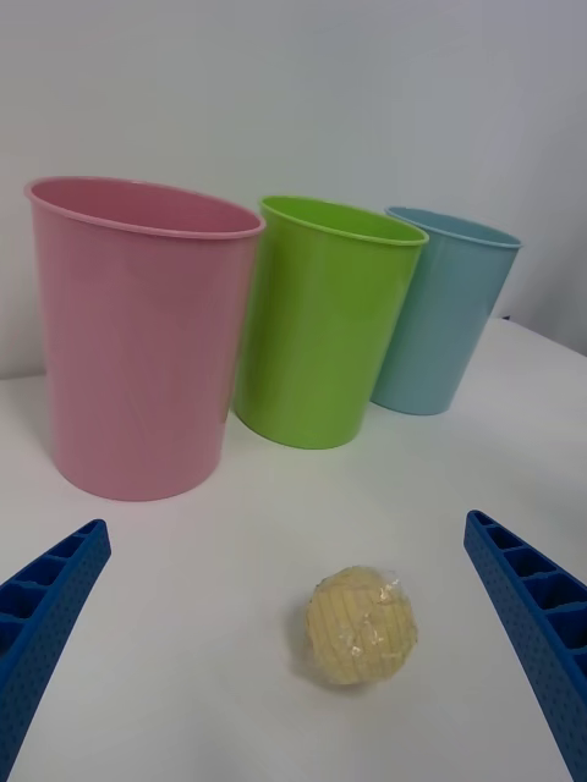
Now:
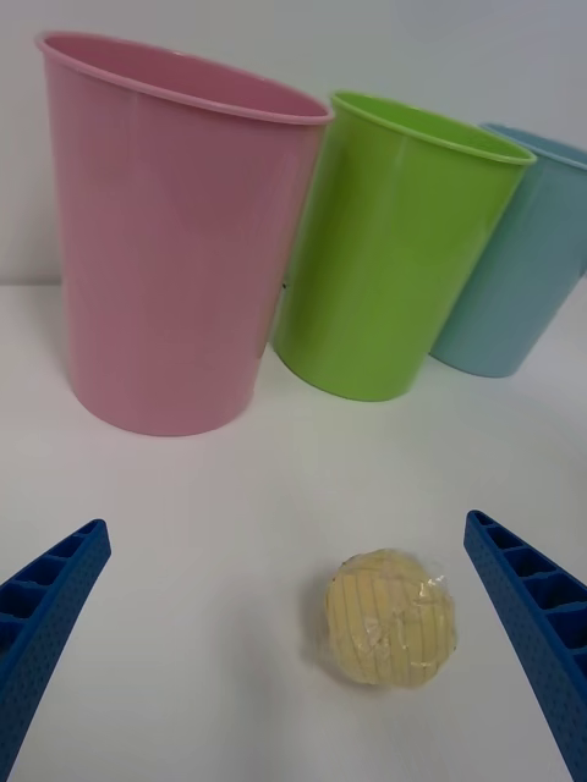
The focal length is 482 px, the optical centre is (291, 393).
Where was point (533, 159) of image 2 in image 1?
[427, 239]
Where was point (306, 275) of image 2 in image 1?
[256, 346]
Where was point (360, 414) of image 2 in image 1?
[317, 461]
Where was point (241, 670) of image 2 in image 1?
[241, 690]
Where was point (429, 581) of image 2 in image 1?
[387, 585]
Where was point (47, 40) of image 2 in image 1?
[33, 189]
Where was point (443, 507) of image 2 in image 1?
[397, 531]
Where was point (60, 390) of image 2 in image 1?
[46, 471]
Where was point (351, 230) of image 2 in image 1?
[290, 307]
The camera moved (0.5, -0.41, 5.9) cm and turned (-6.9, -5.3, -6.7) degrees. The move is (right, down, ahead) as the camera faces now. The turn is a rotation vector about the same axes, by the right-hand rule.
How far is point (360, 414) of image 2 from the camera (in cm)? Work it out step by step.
Match in image 1: (317, 461)
Lens distortion: small
Corrected for the turn = (317, 461) rotated by (6.9, 5.3, 6.7) degrees = (357, 408)
Disparity in y = 408 - 414 = -6 px, too small to triangulate
Depth ≈ 43.3 cm
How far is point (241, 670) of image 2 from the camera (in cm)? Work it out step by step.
Match in image 1: (241, 690)
Lens distortion: small
Corrected for the turn = (241, 690) rotated by (6.9, 5.3, 6.7) degrees = (259, 609)
Disparity in y = 609 - 670 = -61 px
Pixels from centre = 609 - 393 = 216 px
Depth = (focal length · move down - pixels from centre · move ahead) / disparity = (482 · (-0.41) - 216 · 5.9) / (-61) = (-197.62 - 1274.4) / (-61) = -1472.02 / (-61) = 24.1 cm
